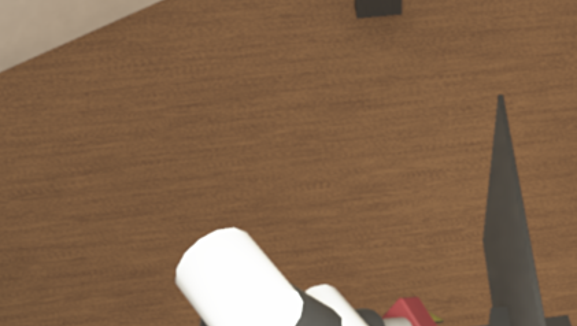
(1) Need depth of the point at (x=485, y=310) from the camera. Reply in plain English.
Solution: The distance between the camera and the point at (x=485, y=310) comes out to 2.90m.
(2) How much extra depth does the point at (x=462, y=317) have over the point at (x=407, y=318)? Reply in plain English.
Solution: Along the optical axis, the point at (x=462, y=317) lies beyond the point at (x=407, y=318) by 1.46m.
(3) depth from camera for the point at (x=448, y=302)
Reply in plain English.
Solution: Measured from the camera, the point at (x=448, y=302) is 2.93m away.
(4) What's the camera's distance to the point at (x=184, y=273)? Reply in plain English.
Solution: The photo places the point at (x=184, y=273) at a depth of 1.15m.
(5) Using depth, how far is the point at (x=184, y=273) from the point at (x=448, y=302)? Reply in plain English.
Solution: The 3D distance between the point at (x=184, y=273) and the point at (x=448, y=302) comes to 1.88m.
(6) In three-dimensional space, how far apart are the point at (x=462, y=317) and the point at (x=235, y=248)? Reply in plain English.
Solution: distance from the point at (x=462, y=317) to the point at (x=235, y=248) is roughly 1.86m
